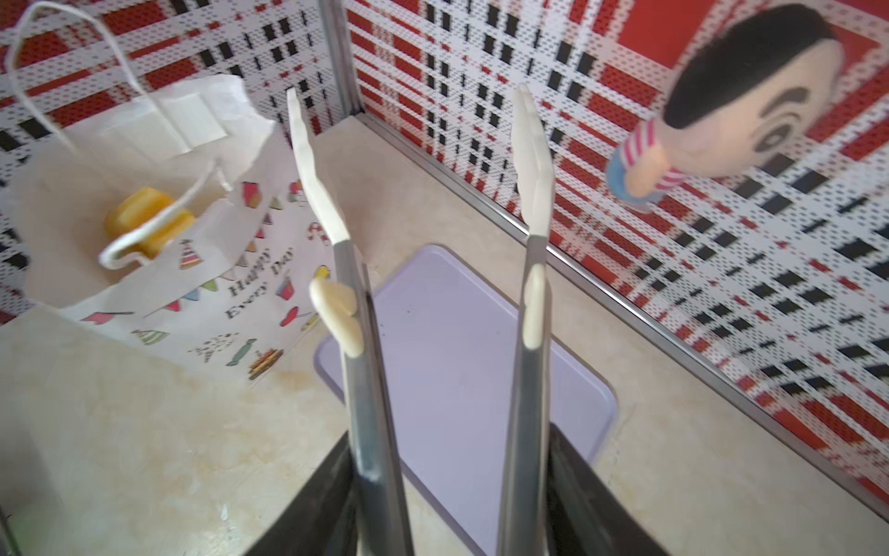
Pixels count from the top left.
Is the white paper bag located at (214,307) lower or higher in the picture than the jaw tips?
Higher
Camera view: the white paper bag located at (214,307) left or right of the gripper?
Left
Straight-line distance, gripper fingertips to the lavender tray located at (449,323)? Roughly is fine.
397 millimetres
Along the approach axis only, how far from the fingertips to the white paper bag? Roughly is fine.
180 millimetres
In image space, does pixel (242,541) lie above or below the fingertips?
Below
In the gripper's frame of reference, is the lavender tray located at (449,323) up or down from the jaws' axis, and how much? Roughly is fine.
Down by 197 millimetres
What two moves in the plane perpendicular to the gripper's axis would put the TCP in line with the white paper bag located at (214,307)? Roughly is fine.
Left by 218 millimetres, down by 68 millimetres
